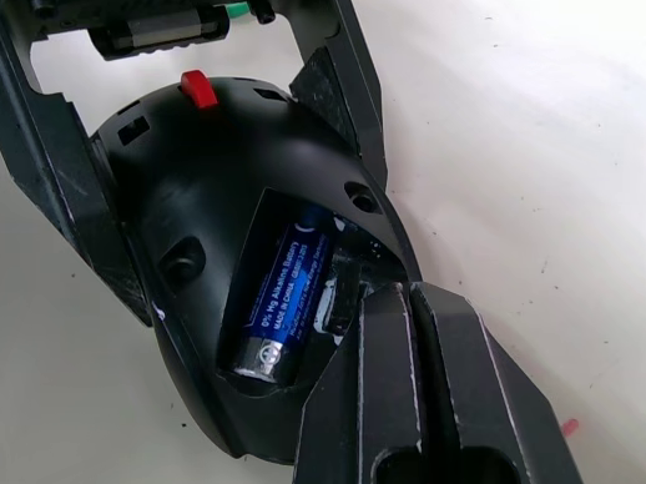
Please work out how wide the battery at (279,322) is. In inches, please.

0.5 in.

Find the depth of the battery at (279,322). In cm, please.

10.3 cm.

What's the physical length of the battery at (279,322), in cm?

3.5 cm.

